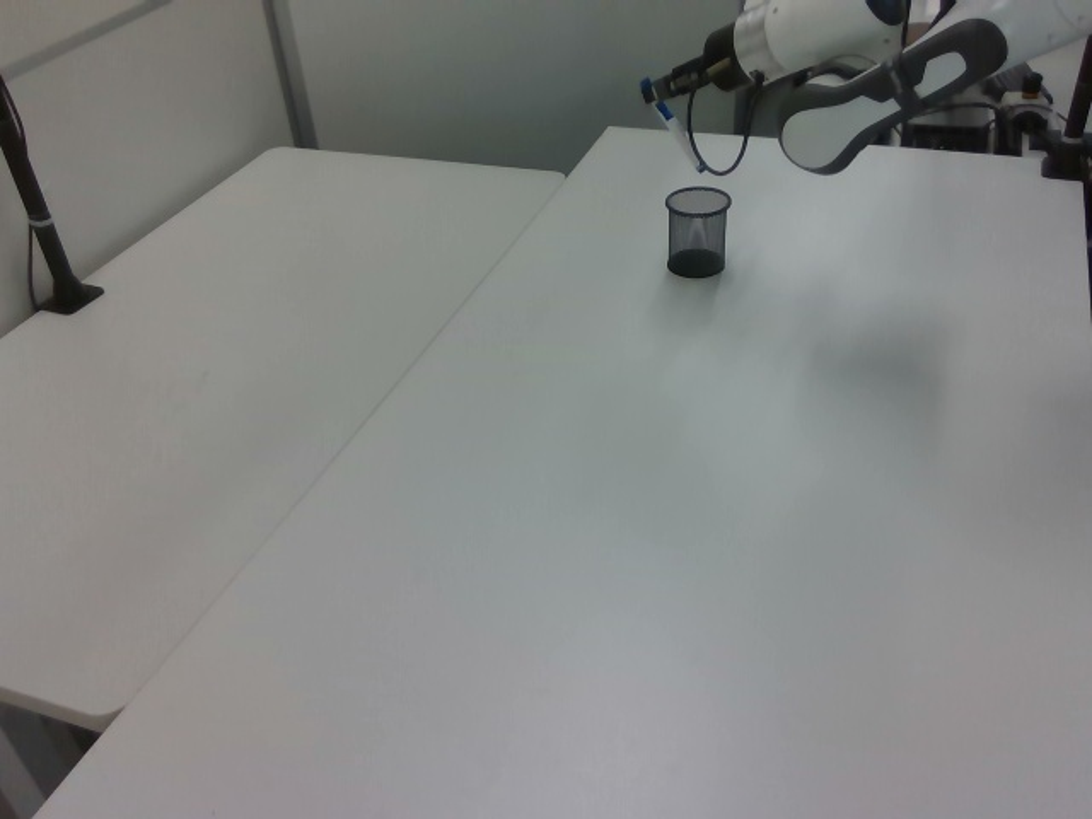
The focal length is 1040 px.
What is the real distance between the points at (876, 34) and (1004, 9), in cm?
15.6
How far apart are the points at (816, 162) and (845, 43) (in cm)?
13.0
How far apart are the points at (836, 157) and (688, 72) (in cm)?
24.7
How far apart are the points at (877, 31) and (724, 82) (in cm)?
20.7
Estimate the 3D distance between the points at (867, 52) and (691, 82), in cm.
22.1
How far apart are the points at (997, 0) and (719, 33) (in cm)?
35.2
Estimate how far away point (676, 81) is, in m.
1.270
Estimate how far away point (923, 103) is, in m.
1.040
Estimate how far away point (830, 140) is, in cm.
110.6
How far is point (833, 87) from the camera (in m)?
1.099
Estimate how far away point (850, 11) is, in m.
1.090
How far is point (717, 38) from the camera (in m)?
1.238
